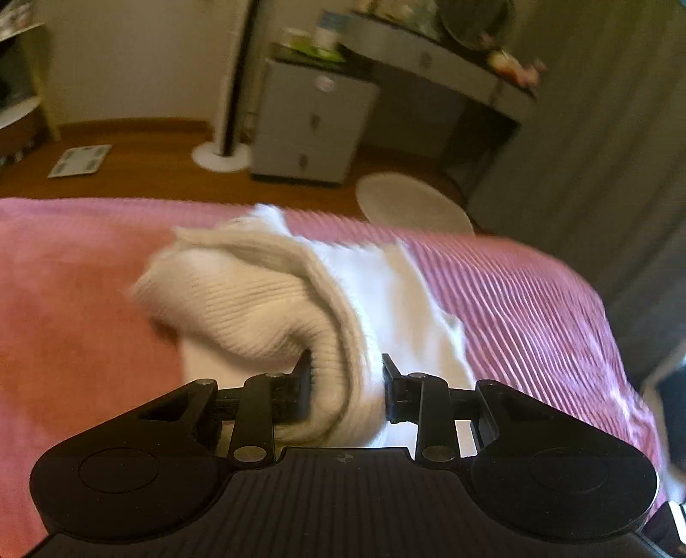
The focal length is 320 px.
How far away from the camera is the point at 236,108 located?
3.697 feet

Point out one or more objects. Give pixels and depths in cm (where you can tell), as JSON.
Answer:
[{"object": "pink bedspread", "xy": [535, 309], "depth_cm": 41.6}, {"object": "white garment", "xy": [274, 295]}]

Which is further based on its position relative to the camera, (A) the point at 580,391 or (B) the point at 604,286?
(B) the point at 604,286

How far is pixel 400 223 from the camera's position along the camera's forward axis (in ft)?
4.41

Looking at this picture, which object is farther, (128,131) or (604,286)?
(128,131)

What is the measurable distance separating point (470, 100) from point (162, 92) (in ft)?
5.30

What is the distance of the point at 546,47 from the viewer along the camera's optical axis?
3.208 ft

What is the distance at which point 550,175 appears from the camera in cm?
110.5

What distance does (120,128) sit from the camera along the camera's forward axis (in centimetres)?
120.0

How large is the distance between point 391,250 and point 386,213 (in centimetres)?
101.6

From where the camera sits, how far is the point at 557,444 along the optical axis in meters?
0.05

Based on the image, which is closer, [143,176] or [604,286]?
[604,286]

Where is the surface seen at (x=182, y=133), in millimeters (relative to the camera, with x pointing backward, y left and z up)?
(-1343, 819, 769)

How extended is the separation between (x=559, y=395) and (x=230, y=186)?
125.4 centimetres

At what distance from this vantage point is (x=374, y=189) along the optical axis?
1.44 m

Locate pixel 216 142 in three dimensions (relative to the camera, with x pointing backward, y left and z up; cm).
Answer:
(-123.2, 56.0, 62.5)

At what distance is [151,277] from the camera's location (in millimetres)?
183

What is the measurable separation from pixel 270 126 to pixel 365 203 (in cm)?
52.0
